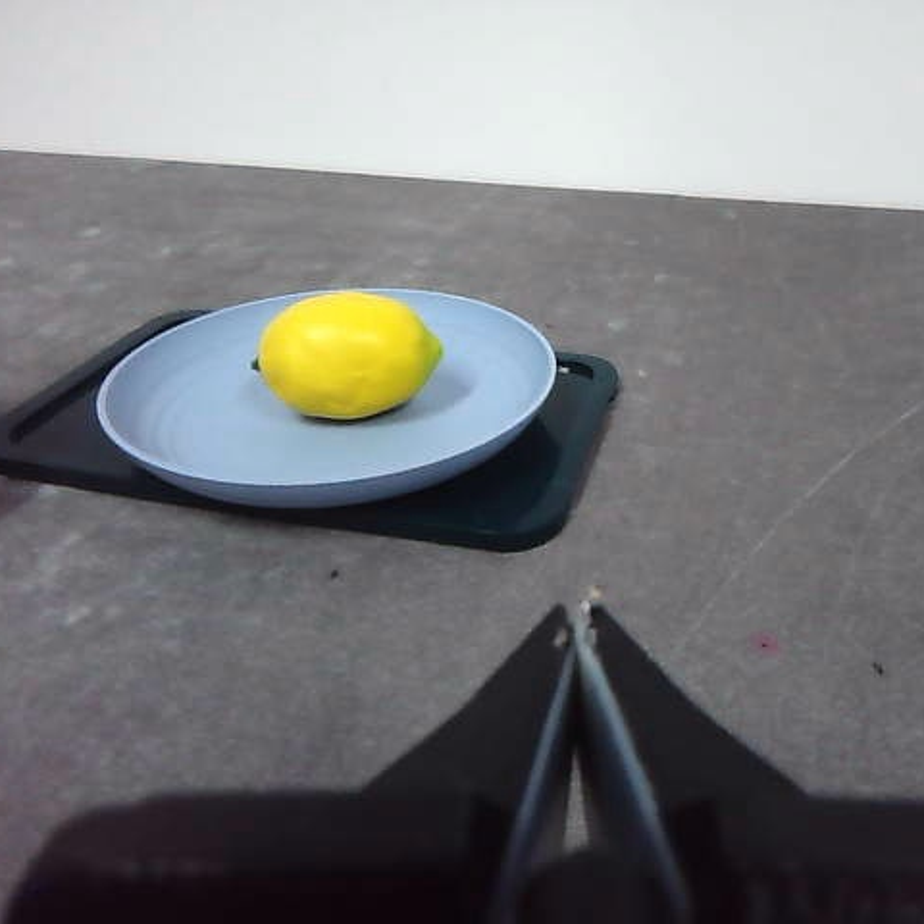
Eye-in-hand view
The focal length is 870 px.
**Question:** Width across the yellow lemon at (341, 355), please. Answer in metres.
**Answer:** 0.057

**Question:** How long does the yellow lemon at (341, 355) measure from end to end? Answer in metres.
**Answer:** 0.081

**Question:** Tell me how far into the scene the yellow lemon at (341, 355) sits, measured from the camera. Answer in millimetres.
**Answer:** 381

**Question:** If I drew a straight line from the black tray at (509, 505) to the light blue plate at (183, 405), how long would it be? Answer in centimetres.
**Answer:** 17.3

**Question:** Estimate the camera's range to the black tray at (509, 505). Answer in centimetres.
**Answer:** 36.2

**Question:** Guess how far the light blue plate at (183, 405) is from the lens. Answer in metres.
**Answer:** 0.414

